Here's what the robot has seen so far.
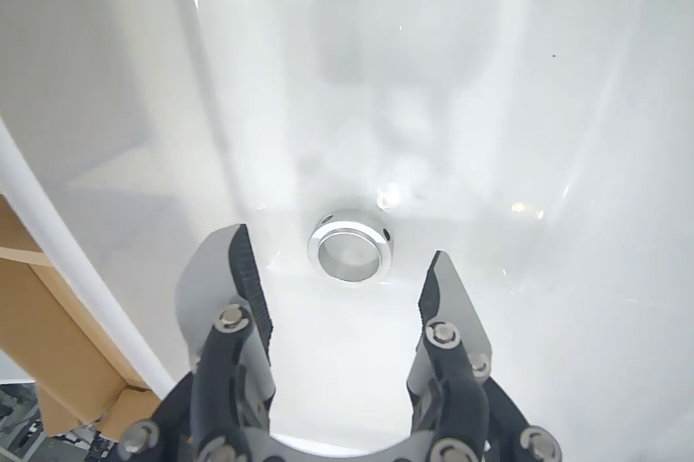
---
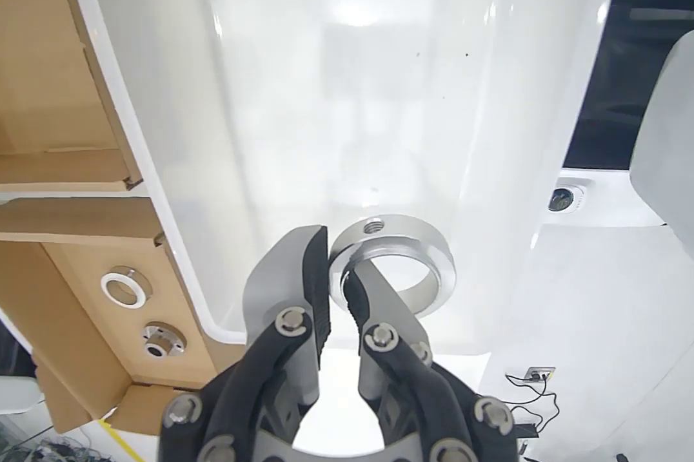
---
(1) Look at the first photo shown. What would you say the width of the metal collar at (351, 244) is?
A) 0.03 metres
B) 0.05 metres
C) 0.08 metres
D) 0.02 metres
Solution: B
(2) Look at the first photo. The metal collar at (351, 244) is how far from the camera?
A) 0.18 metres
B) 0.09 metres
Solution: A
